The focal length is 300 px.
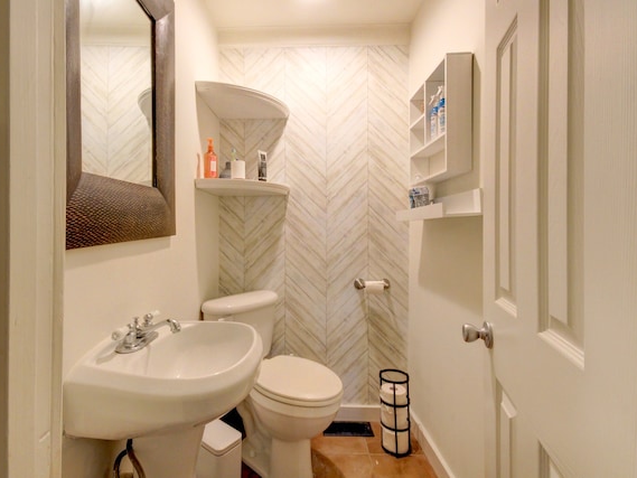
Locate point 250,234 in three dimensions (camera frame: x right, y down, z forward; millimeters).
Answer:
(-435, -28, 1883)

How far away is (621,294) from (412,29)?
2009 mm

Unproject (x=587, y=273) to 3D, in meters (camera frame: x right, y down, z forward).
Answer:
(0.36, 0.05, 0.42)

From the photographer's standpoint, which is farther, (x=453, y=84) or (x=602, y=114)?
(x=453, y=84)

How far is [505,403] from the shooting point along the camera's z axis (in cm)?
72

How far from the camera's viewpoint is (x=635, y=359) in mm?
343

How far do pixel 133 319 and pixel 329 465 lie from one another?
4.03ft

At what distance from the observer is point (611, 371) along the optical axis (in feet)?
1.23

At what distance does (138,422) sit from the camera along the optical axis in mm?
681

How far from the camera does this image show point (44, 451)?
0.33 m

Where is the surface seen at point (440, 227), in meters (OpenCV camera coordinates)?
(0.59, -0.05, 1.49)

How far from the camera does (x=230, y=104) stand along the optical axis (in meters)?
1.67

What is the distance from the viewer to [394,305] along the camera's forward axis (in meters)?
1.90

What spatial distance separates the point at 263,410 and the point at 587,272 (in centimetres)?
130

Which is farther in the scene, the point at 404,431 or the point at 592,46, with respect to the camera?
the point at 404,431

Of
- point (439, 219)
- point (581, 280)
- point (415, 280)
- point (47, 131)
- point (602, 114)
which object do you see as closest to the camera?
point (47, 131)

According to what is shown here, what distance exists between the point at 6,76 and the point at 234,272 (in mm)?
1675

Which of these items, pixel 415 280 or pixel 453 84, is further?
pixel 415 280

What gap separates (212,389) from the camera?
712 mm

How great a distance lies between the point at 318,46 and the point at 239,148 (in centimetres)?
81

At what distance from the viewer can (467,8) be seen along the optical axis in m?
1.23

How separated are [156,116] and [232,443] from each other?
1342 mm

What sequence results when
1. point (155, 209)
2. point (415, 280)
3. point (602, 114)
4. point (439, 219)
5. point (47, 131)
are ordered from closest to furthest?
1. point (47, 131)
2. point (602, 114)
3. point (155, 209)
4. point (439, 219)
5. point (415, 280)
